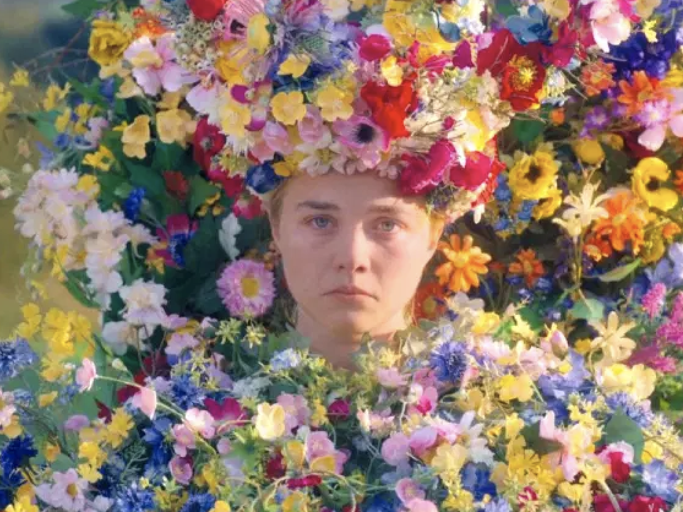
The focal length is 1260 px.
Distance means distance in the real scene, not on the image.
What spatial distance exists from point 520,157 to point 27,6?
506 cm

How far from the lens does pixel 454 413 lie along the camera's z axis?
216cm

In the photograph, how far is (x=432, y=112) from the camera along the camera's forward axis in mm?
2185

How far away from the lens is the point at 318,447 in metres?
2.06

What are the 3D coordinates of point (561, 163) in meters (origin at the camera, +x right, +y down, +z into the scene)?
(0.45, -0.19, 2.59)

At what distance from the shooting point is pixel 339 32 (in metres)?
2.16

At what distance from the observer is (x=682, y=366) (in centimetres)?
255

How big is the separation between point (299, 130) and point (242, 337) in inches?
20.1

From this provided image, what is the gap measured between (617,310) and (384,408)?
2.18ft

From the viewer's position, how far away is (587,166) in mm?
2619

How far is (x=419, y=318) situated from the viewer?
8.35 ft

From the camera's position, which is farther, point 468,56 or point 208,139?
point 208,139

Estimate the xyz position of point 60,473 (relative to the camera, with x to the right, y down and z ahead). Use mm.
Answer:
(-476, 369, 2153)

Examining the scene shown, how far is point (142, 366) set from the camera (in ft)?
8.28

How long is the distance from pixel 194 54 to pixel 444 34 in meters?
0.43

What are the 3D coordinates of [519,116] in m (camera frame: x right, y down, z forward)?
(0.36, -0.29, 2.57)

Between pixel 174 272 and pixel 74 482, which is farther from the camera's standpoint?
pixel 174 272

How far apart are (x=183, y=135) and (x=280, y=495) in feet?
3.05

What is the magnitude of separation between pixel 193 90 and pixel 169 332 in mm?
552

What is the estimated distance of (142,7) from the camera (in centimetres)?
262

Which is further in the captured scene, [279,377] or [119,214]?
[119,214]
